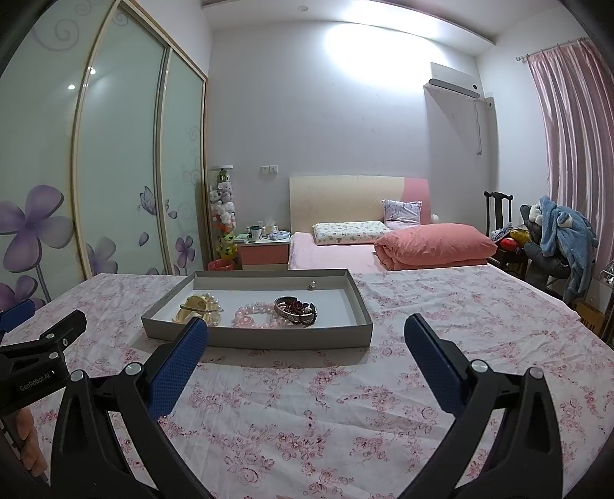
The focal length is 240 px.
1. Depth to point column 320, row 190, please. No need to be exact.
approx. 7ft
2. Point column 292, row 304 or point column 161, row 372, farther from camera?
point column 292, row 304
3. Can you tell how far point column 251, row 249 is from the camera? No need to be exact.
approx. 7ft
